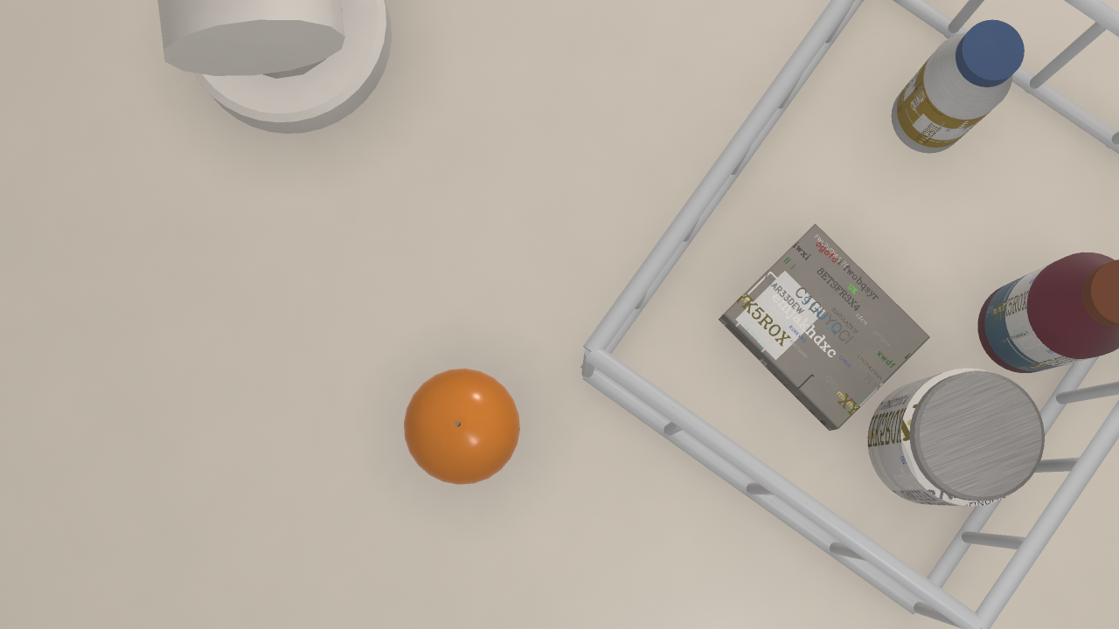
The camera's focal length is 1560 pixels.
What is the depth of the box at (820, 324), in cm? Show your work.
Physical span ≈ 8.7 cm
Opposite edges: (766, 270), (881, 385)
Span in pixels = √((881 - 766)² + (385 - 270)²) = 163 px
Distance from the camera = focal length × physical span / span in pixels = 1560 × 8.7 / 163 = 83.3 cm
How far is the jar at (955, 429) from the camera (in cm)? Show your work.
Physical span ≈ 6.8 cm
Opposite edges: (955, 369), (955, 505)
Span in pixels = 505 - 369 = 136 px
Distance from the camera = focal length × physical span / span in pixels = 1560 × 6.8 / 136 = 78.0 cm
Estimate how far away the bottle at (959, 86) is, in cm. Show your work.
Physical span ≈ 4.1 cm
Opposite edges: (930, 57), (987, 114)
Span in pixels = √((987 - 930)² + (114 - 57)²) = 81 px
Distance from the camera = focal length × physical span / span in pixels = 1560 × 4.1 / 81 = 79.0 cm
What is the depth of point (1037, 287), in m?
0.764
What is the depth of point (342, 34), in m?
0.746
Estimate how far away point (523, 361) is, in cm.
86.8
